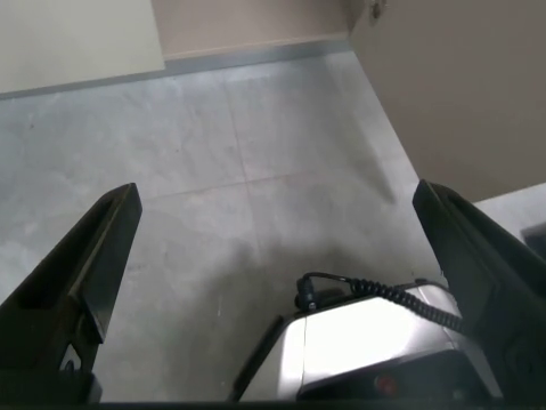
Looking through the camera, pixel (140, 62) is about 68 cm away.
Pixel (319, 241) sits 82 cm from the camera.
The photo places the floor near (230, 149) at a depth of 83 cm.
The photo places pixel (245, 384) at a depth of 51 cm.
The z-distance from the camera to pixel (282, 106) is 87 cm.
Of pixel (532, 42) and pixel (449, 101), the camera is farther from pixel (449, 101).
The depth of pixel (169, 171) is 80 cm.
